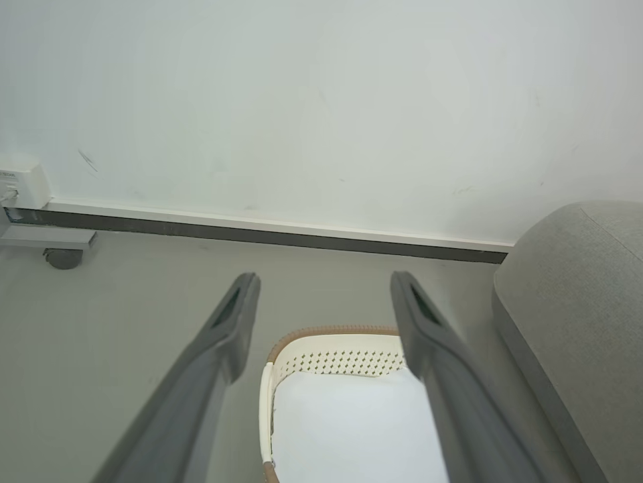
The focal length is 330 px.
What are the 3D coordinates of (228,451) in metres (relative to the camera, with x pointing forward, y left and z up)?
(0.450, 0.135, -0.303)

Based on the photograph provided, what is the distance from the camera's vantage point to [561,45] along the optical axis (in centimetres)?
61.4

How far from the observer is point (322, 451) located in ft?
1.41

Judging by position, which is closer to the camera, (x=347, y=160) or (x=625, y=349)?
(x=625, y=349)

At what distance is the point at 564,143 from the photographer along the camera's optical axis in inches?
29.02

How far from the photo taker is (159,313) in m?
0.62

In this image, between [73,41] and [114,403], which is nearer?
[114,403]

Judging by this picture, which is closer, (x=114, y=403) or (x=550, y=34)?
(x=114, y=403)

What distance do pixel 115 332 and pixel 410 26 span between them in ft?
2.49

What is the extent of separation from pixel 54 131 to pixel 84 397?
0.51m

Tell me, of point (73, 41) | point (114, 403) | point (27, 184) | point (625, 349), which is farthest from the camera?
point (27, 184)

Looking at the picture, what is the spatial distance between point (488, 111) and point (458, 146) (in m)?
0.09

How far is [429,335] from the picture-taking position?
0.261 ft

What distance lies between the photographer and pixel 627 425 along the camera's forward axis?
1.302ft

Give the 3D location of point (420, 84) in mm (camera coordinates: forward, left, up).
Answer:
(641, -190, 302)

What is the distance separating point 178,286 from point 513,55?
2.630ft

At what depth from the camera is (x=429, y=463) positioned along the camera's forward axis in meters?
0.43

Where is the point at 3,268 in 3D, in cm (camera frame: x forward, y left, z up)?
(63.4, 65.1, -5.5)

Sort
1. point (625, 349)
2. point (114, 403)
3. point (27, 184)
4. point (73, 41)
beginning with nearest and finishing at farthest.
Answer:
point (625, 349) → point (114, 403) → point (73, 41) → point (27, 184)

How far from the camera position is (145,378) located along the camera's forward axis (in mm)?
520

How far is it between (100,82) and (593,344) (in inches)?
36.28

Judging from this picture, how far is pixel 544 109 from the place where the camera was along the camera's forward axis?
687 millimetres

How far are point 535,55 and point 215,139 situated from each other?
641mm
